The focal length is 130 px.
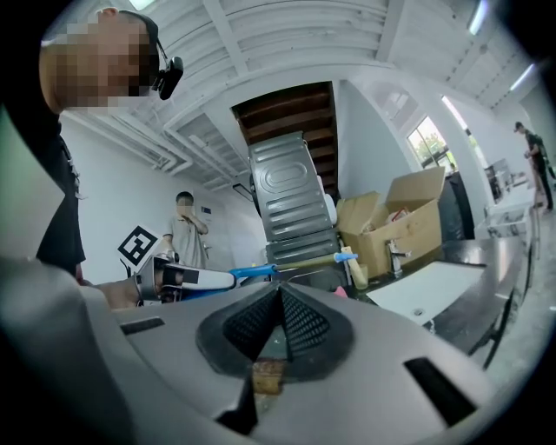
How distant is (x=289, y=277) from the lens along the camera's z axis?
84.9 centimetres

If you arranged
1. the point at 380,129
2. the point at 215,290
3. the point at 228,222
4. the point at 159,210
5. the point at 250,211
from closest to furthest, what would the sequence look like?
the point at 215,290
the point at 380,129
the point at 159,210
the point at 228,222
the point at 250,211

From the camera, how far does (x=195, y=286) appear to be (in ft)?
0.524

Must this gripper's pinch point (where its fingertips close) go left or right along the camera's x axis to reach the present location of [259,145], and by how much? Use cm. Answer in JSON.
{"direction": "left", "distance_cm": 15.9}

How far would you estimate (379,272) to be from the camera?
1.822 feet

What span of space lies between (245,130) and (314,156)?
1045mm

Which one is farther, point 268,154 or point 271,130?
point 271,130

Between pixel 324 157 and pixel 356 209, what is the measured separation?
146.0 cm

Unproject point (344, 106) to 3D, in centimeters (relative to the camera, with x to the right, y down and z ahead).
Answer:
(82.2, -143.0, 124.9)

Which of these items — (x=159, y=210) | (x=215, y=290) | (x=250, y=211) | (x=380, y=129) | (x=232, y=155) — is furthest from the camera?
(x=250, y=211)

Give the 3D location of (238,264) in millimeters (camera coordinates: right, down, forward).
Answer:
(-999, 1104, 3032)

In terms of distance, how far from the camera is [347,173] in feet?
6.227

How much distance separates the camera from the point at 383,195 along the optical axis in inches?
47.90

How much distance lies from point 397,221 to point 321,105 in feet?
5.595

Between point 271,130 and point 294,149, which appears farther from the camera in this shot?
point 271,130

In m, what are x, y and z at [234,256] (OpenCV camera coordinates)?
(-1.064, 0.896, 2.990)

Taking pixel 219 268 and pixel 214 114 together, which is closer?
pixel 214 114

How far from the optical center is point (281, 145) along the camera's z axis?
0.968 metres

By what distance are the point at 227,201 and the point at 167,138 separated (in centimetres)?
221.8

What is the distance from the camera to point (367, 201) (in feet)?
2.115

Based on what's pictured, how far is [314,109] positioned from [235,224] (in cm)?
308.7

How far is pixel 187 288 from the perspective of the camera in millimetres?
153

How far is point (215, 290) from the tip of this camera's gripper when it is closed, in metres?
0.128

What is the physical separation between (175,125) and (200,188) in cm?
142.6

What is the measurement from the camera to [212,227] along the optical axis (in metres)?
2.475

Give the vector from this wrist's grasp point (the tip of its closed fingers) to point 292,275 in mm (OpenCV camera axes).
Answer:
(95, 325, 742)

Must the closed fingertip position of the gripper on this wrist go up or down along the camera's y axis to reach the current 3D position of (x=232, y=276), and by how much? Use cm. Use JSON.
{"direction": "down", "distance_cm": 3.9}
